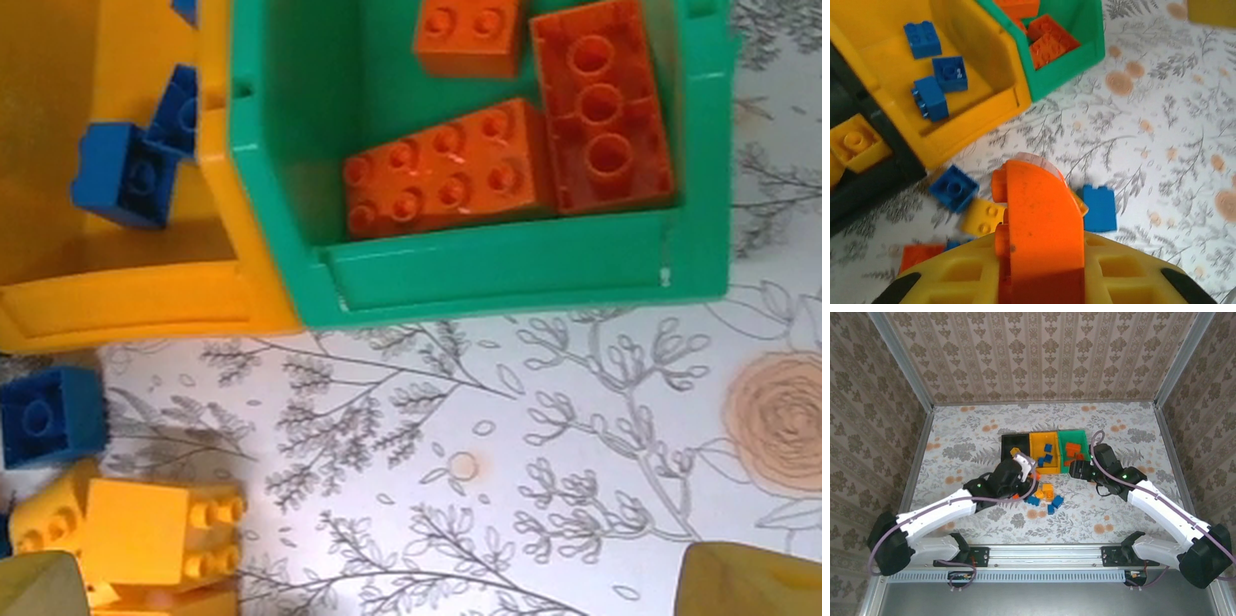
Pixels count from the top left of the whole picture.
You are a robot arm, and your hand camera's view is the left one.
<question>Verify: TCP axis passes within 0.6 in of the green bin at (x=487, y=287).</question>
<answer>No</answer>
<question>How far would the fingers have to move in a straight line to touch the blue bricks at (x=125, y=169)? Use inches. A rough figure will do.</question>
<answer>The blue bricks at (x=125, y=169) is 8 in away.</answer>
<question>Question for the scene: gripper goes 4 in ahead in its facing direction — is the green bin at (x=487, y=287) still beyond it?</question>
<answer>Yes</answer>
